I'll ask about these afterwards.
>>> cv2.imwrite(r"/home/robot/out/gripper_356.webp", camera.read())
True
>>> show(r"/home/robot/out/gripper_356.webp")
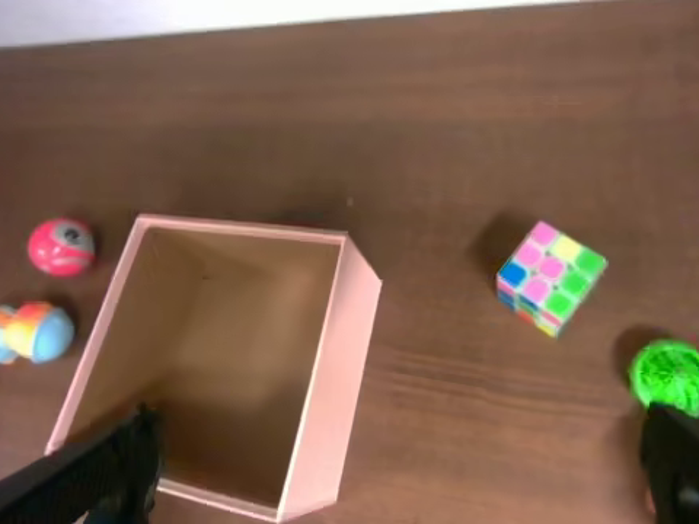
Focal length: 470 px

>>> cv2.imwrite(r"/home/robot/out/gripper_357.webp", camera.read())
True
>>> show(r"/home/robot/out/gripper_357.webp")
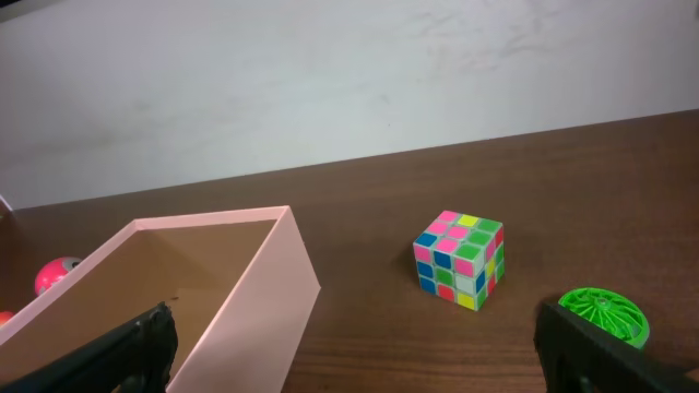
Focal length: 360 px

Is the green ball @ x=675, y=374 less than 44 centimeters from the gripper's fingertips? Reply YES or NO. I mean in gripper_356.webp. YES.
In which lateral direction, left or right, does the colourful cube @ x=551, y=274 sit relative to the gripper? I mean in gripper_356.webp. Right.
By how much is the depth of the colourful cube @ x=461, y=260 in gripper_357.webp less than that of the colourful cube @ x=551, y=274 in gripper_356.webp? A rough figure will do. 7 centimeters.
